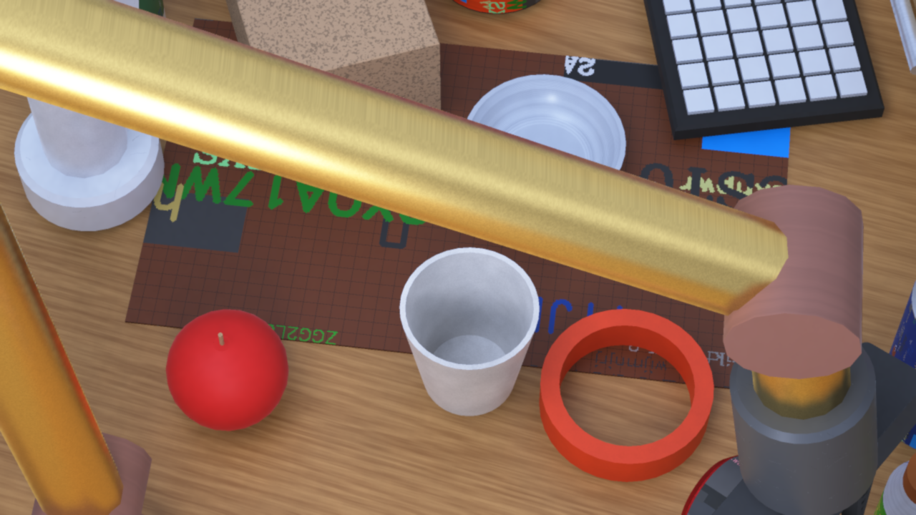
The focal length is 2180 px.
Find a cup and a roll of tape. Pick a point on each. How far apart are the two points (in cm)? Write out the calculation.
Cup: pixel (469, 327), depth ≈ 125.7 cm
Roll of tape: pixel (639, 335), depth ≈ 125.1 cm
Gap in the image plane ≈ 9.8 cm
Depth gap = 125.7 - 125.1 = 0.6 cm
Distance = sqrt(gap in the image plane^2 + depth gap^2) = sqrt(9.8^2 + 0.6^2) = 9.8 cm
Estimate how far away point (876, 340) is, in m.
1.267
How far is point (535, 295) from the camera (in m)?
1.190
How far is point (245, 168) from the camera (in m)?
1.326
